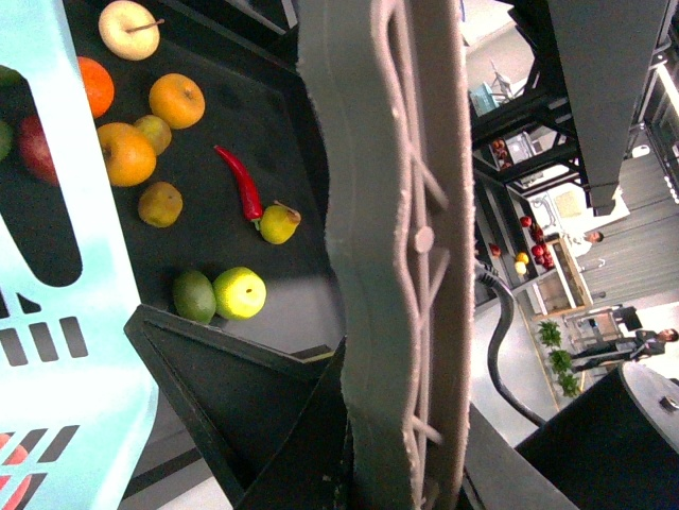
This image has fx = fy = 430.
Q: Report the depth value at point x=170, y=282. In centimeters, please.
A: Approximately 56.1 cm
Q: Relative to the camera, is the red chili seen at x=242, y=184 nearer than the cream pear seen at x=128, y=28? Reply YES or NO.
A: NO
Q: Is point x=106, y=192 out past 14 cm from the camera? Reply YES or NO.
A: YES
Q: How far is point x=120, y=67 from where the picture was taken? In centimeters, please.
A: Approximately 60.0 cm
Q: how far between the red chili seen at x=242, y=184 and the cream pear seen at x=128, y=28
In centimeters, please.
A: Approximately 27.4 cm
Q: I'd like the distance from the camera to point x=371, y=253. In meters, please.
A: Approximately 0.063 m
